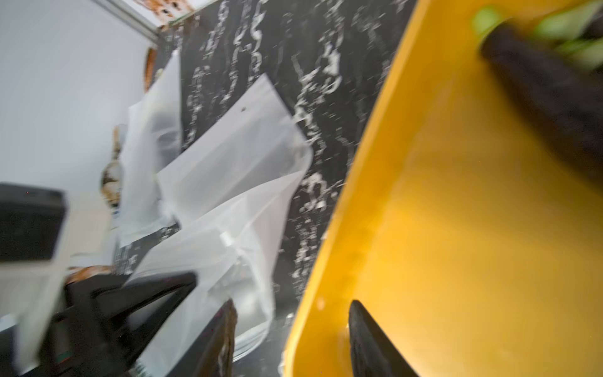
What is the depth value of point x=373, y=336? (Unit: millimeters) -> 70 mm
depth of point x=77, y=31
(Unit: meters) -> 0.477 m
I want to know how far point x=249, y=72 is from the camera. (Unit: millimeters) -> 339 mm
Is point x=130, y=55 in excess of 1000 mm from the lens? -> no
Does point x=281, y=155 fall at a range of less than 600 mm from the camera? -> yes
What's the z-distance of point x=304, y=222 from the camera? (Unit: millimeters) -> 244 mm
